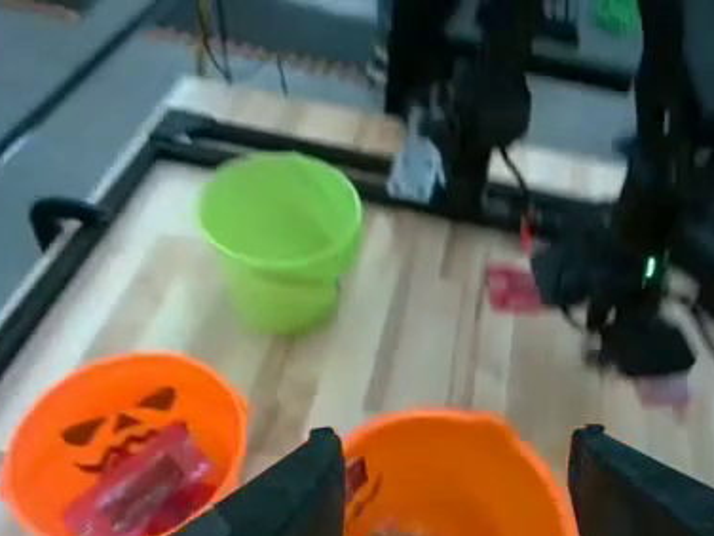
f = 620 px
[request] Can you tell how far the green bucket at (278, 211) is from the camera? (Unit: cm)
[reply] Roughly 62.6 cm.
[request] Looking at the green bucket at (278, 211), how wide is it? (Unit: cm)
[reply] Roughly 13.4 cm.
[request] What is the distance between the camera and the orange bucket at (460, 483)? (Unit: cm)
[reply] Roughly 44.9 cm.
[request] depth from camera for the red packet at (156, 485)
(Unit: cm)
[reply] Roughly 47.8 cm.
